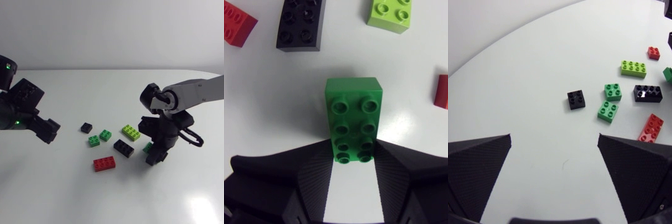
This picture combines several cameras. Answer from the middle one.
Question: The long brick @ (353, 118): how wide?
Answer: 3.1 cm

Question: Give the 3D distance separating the long brick @ (353, 118) and the black brick @ (300, 23).
Answer: 7.6 cm

Question: At what distance from the camera does the long brick @ (353, 118) appear?
Answer: 8.2 cm

